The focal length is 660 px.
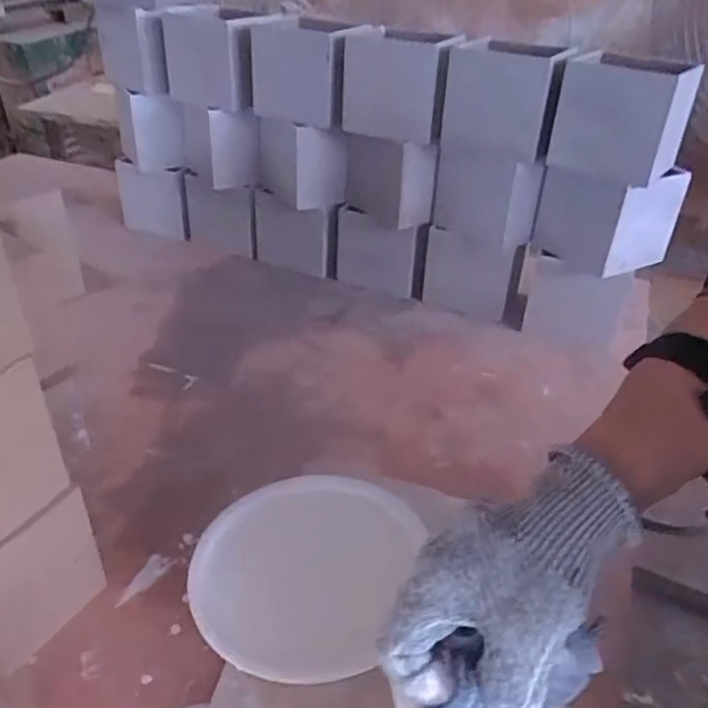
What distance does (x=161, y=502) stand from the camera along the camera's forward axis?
59.7cm

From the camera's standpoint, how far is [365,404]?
0.72 m

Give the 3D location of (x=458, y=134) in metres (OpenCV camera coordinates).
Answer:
(0.121, -0.254, 0.763)

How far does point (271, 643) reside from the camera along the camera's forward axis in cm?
43.2

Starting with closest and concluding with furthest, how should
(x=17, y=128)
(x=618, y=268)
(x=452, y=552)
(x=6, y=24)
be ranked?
(x=452, y=552) → (x=618, y=268) → (x=6, y=24) → (x=17, y=128)

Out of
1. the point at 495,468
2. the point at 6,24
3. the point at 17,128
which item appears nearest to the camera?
the point at 495,468

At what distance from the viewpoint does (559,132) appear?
27.53 inches

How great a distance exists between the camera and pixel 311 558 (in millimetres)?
492

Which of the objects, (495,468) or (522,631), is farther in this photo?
(495,468)

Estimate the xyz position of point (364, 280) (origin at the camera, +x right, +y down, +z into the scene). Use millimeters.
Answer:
(14, -99, 889)

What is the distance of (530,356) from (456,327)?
0.11 m

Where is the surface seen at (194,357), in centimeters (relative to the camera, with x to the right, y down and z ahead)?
(-18.7, 0.4, 77.6)

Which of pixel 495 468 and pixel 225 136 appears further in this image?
pixel 225 136

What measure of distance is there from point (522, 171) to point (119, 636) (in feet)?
2.00

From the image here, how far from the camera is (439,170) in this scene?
789mm

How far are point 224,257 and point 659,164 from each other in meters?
0.59

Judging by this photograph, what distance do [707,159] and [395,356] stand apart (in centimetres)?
83.8

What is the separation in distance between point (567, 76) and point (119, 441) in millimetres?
577

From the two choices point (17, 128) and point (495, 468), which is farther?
point (17, 128)

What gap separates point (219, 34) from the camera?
95.8 cm

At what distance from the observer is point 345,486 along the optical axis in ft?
1.81

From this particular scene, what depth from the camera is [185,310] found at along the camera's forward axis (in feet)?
2.79

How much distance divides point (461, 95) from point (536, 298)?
0.25 m
